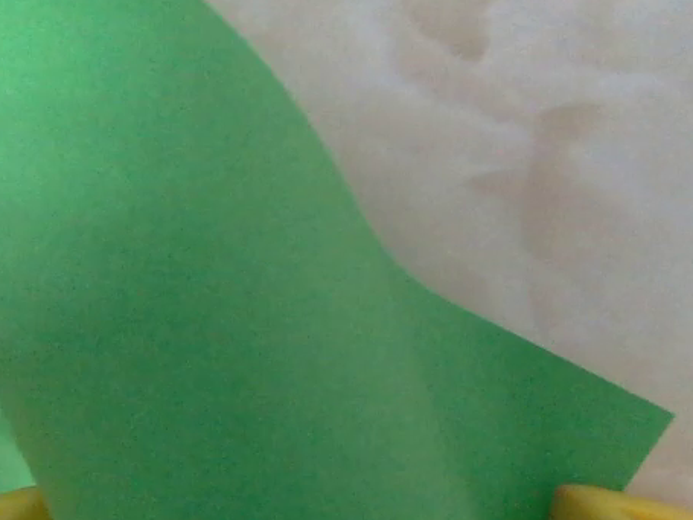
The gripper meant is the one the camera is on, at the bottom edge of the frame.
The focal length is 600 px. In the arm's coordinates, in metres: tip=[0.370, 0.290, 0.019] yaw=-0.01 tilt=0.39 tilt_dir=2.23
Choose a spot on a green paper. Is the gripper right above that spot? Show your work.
Green paper: at (92, 218)
Where the gripper would land: (312, 516)
Gap right in the picture ≈ -0.036 m
Gap up in the picture ≈ 0.047 m
Picture right, in the arm's axes = (cos(yaw), sin(yaw)) = (cos(-0.01), sin(-0.01)) = (1.000, -0.010)
Picture up, in the arm's axes = (-sin(yaw), cos(yaw)) = (0.010, 1.000)
Move = gap right × picture right + gap up × picture up = -0.036 × (1.000, -0.010) + 0.047 × (0.010, 1.000) = (-0.036, 0.047) m
Goal = tip + move = (0.370, 0.290) + (-0.036, 0.047) = (0.334, 0.337) m
Length of the move = √((-0.036)² + 0.047²) = 0.059 m
Lined up (within 0.02 m)? 0.059 ≥ 0.02, so no
